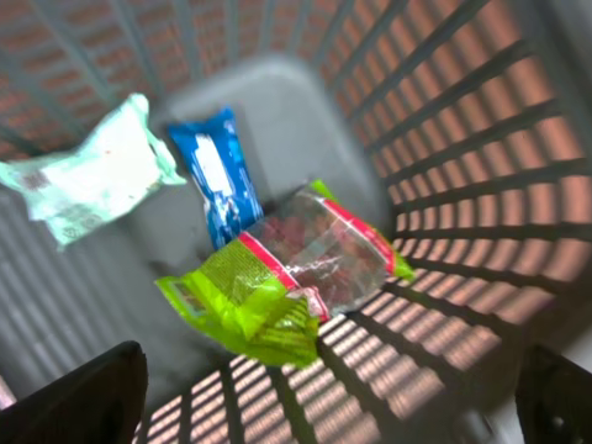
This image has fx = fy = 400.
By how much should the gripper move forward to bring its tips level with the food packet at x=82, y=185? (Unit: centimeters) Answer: 22.1 cm
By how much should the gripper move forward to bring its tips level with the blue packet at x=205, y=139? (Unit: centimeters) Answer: 26.4 cm
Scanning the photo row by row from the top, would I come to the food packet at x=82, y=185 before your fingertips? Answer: yes
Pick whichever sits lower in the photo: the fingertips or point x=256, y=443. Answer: point x=256, y=443
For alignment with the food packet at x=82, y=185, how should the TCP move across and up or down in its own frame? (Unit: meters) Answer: left 0.190 m, down 0.038 m
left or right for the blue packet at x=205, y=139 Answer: left
